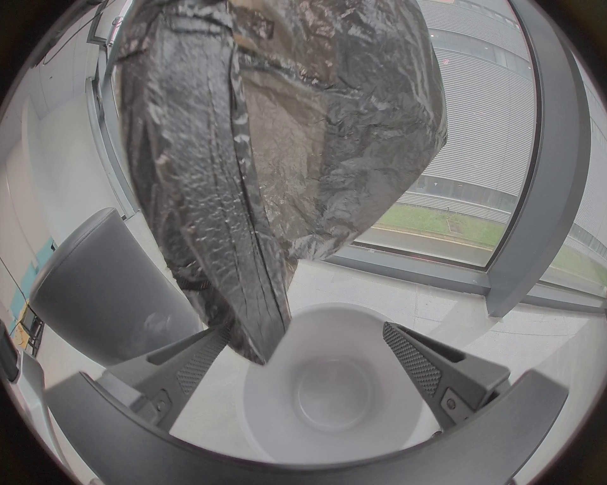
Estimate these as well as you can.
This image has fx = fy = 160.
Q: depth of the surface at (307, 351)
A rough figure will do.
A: I'd say 0.28 metres.
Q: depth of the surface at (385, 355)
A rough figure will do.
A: I'd say 0.21 metres.
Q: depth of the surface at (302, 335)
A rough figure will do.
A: I'd say 0.24 metres.
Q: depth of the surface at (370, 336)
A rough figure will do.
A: I'd say 0.22 metres.
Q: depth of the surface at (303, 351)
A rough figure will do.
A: I'd say 0.28 metres.
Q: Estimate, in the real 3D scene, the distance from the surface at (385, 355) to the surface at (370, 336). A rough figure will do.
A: Estimated: 0.04 metres.
